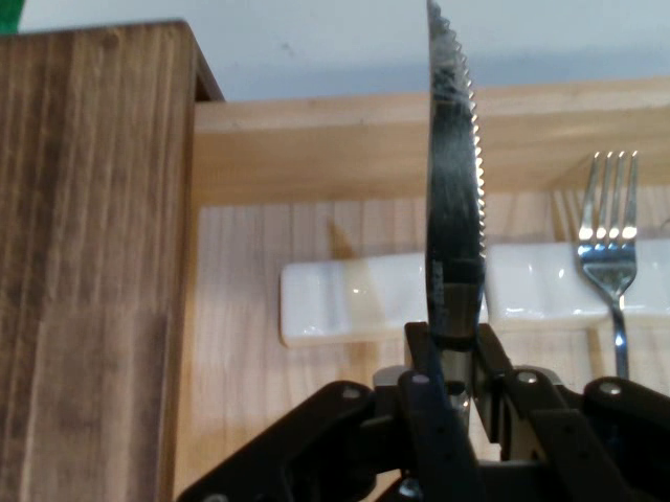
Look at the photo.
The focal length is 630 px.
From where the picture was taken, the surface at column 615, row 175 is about 315 millimetres away.
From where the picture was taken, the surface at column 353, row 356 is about 334 millimetres away.
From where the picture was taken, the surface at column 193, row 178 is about 326 millimetres away.
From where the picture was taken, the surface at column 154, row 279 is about 240 millimetres away.
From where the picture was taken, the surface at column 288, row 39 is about 436 millimetres away.
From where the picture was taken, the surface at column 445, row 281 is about 157 millimetres away.
